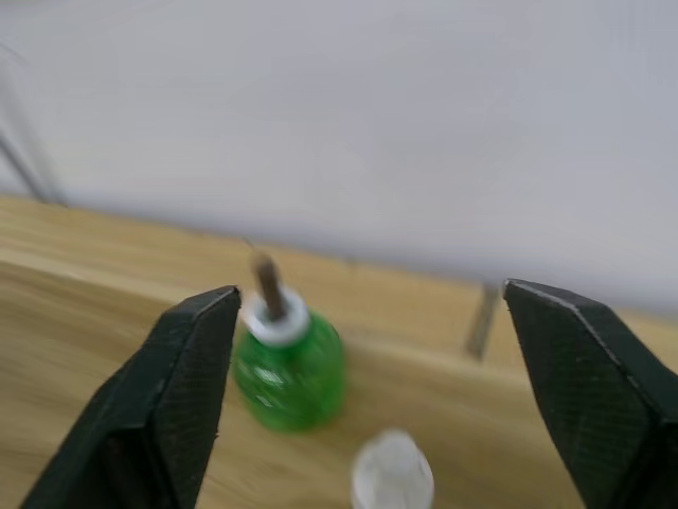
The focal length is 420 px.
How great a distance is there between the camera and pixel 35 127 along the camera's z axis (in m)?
0.261

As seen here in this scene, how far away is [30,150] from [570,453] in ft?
1.121

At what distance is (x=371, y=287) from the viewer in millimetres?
233

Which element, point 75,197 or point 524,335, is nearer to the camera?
point 524,335

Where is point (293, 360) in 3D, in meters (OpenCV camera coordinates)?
(-0.016, 0.035, 0.141)

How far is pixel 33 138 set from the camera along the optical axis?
0.879ft

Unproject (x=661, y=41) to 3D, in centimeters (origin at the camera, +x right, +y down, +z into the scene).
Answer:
(10.5, -7.1, 13.5)

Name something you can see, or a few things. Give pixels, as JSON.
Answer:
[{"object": "small white plastic cap", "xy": [393, 473]}, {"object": "dark wick", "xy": [271, 290]}]

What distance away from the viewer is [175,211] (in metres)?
0.272

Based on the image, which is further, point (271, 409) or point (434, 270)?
point (434, 270)

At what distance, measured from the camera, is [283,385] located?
14.3 centimetres

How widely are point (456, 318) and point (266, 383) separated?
0.365 ft

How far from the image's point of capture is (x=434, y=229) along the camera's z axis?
218mm

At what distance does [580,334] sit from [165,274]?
219mm

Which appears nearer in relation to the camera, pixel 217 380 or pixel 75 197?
pixel 217 380

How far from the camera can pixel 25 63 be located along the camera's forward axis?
22.7cm

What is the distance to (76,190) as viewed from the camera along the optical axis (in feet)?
0.946
